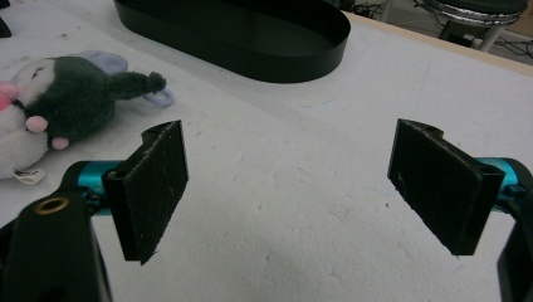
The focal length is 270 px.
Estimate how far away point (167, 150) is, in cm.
9.4
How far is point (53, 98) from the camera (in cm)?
17.0
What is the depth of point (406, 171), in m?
0.10
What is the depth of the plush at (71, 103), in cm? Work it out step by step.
Real size: about 5.5 cm
Edge pixels: (50, 58), (86, 136)
Size in pixels = sqrt((86 - 50)^2 + (136 - 58)^2) = 86 px
Depth = focal length * real size / size in pixels = 270 * 5.5 / 86 = 17.3 cm
